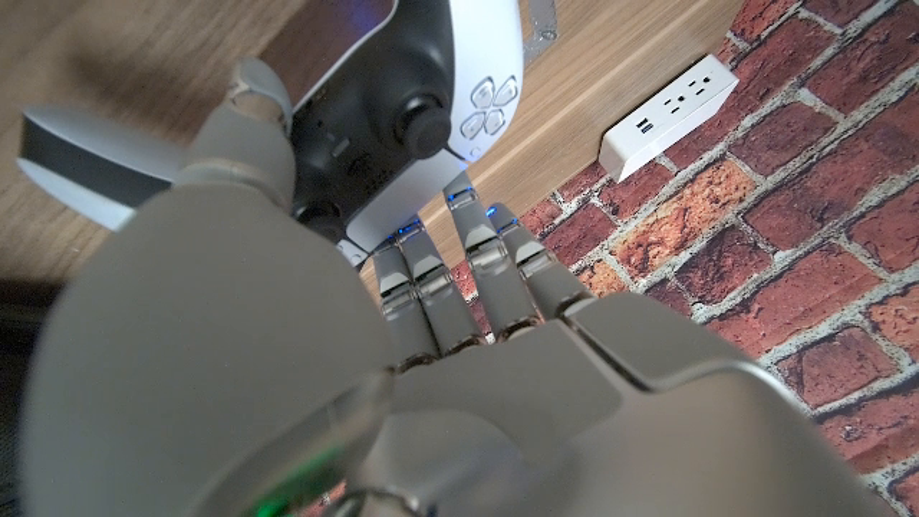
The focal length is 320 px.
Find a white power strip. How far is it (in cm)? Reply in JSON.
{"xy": [684, 105], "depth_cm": 36.4}
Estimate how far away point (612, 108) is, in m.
0.36
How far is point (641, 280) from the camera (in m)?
0.43
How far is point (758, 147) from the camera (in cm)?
39.1
